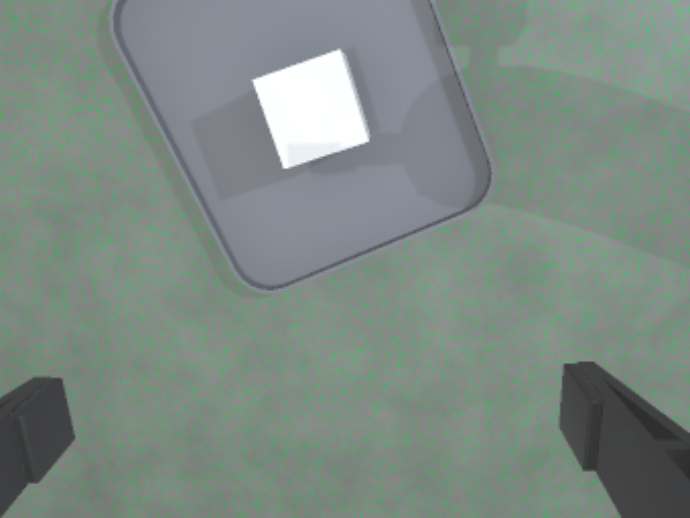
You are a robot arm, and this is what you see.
Q: From this vantage point, how far off is the block near (313, 108)? Give it in m. Round it.
A: 0.32 metres.
Q: Find the distance between the spot at (429, 175) and the camera. Give it in m. Round it.
A: 0.37 metres.
Q: Tell me how far it is between the block near (313, 108) and the tray near (283, 15). Give it in m. Round it.
A: 0.07 metres.
